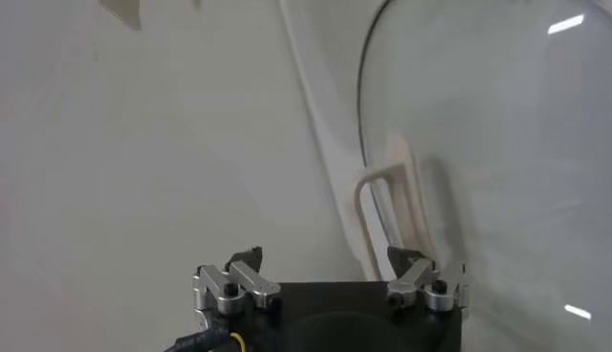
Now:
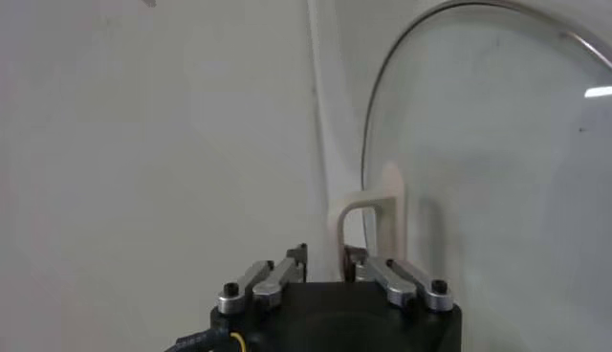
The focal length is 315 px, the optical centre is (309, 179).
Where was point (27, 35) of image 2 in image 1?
[23, 83]
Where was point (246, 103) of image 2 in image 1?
[237, 109]
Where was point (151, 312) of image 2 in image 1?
[184, 321]
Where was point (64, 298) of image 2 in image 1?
[101, 323]
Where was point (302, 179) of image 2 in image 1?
[303, 171]
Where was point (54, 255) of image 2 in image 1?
[84, 284]
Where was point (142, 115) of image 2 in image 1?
[142, 138]
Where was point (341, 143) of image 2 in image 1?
[332, 128]
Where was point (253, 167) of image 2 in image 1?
[255, 168]
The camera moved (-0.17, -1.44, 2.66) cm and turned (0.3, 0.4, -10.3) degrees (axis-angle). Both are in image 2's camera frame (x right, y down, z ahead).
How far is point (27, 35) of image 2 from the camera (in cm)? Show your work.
Same point in image 1: (23, 83)
Lens distortion: small
Corrected for the turn = (23, 83) rotated by (-0.3, -0.4, 10.3) degrees = (41, 34)
Parallax in x = 41 − 27 = 14 px
Pixels from centre = 41 − 309 = -268 px
Depth = (focal length × move right − pixels from centre × move ahead) / parallax = (315 × (-0.17) − (-268) × 2.66) / 14 = (-53.55 − (-712.88)) / 14 = 659.33 / 14 = 47.1 cm
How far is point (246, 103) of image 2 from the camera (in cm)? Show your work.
Same point in image 1: (237, 109)
Lens distortion: small
Corrected for the turn = (237, 109) rotated by (-0.3, -0.4, 10.3) degrees = (248, 99)
Parallax in y = 99 − 103 = -4 px, too small to triangulate
Estimated depth ≈ 54.0 cm
